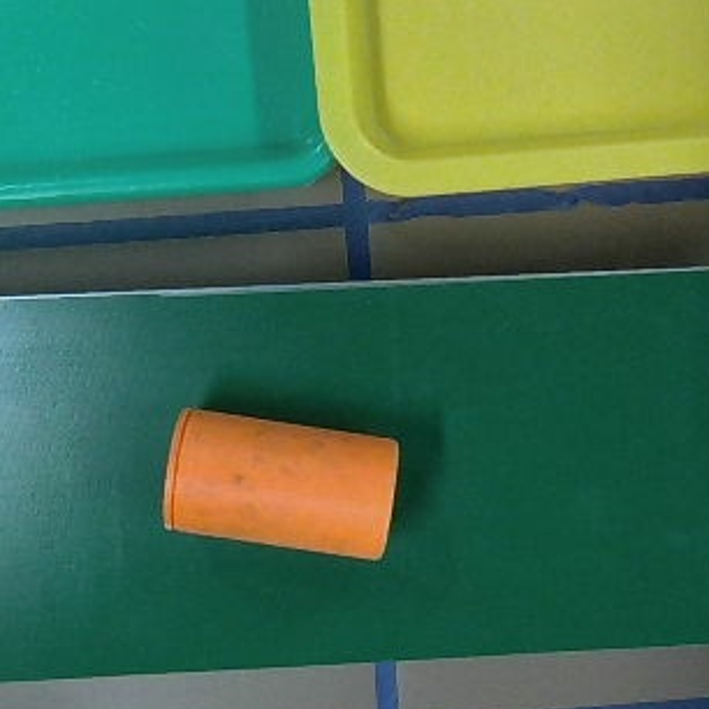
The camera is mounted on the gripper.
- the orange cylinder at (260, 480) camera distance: 39cm
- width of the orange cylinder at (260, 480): 4cm
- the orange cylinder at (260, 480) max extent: 8cm
